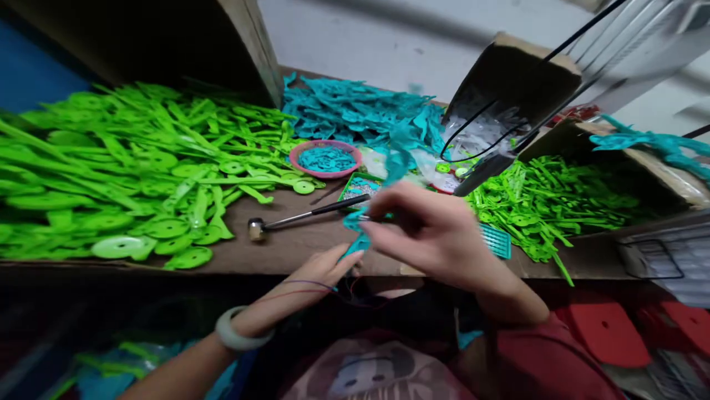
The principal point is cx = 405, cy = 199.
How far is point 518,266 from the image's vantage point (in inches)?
18.22

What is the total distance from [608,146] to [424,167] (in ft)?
1.332

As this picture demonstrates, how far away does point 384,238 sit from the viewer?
0.120 m

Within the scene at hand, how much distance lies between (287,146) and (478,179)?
502mm

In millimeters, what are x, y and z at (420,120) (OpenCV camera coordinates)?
(49, -352, 603)

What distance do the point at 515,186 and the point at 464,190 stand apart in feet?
0.909

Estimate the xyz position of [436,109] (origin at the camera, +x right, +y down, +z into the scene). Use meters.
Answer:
(0.119, -0.470, 0.706)

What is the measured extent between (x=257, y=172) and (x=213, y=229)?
0.180m

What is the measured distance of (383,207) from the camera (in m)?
0.121

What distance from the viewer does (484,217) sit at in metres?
0.512

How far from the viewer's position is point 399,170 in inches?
10.63

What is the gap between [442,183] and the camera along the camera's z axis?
51.5 cm

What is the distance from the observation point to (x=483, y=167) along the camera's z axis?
1.038 feet

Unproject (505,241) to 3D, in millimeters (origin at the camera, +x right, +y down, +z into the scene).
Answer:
(265, 146, 479)

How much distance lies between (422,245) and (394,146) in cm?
48.9

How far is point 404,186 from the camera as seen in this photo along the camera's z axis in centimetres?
11.5

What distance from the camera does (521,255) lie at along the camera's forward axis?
485 mm

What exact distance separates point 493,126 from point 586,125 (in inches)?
10.27
